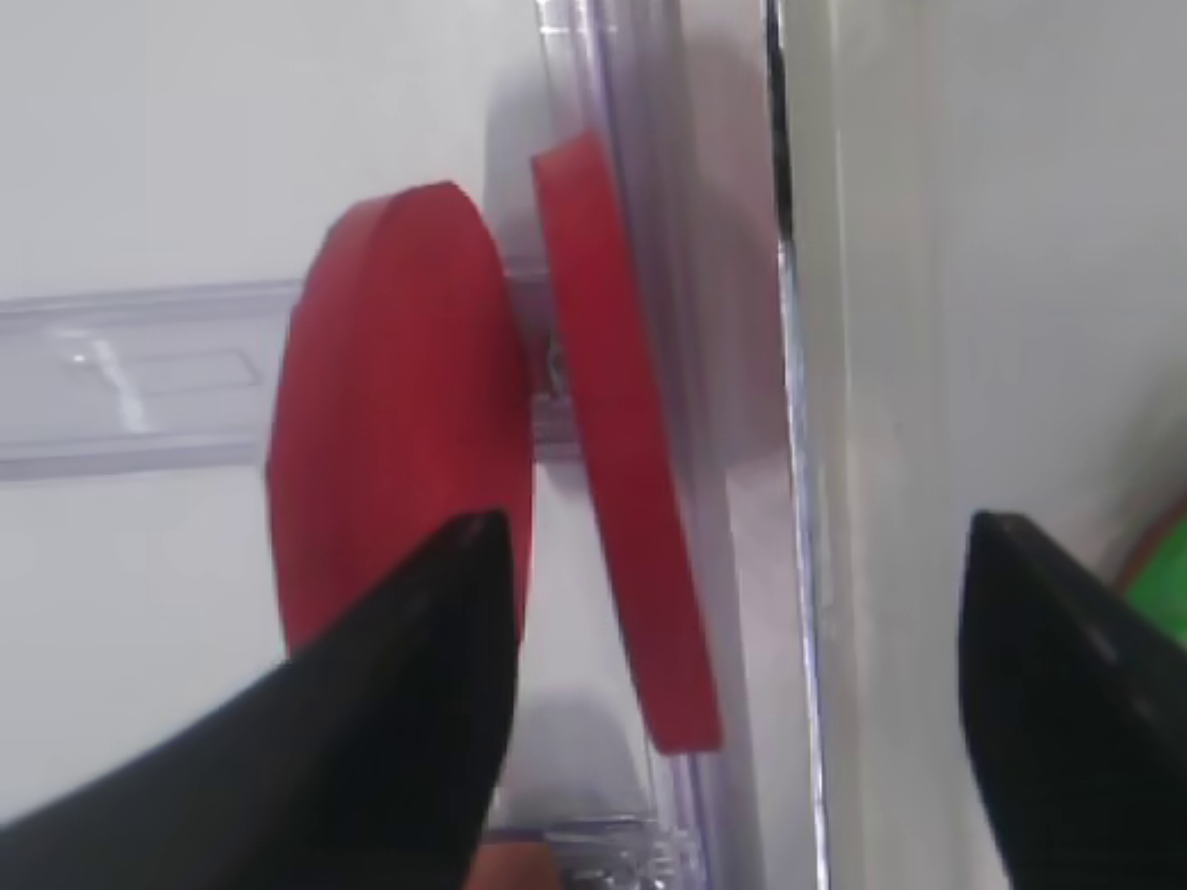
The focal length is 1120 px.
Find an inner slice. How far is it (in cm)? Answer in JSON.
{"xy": [628, 464], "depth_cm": 11.2}
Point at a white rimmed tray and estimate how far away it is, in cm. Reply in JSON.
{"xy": [959, 144], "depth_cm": 18.1}
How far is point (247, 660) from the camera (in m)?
0.225
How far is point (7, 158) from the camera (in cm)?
18.6
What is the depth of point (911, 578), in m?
0.215
